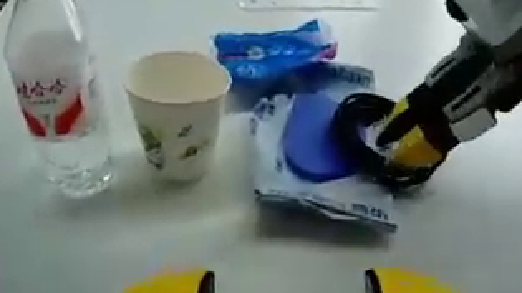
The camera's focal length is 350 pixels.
If you measured the cup with a tape, what would you get along its longest side? Tell me briefly.
0.090 meters, roughly.
How far from the camera would you say the cup is? Tell me briefly.
Approximately 0.252 meters.
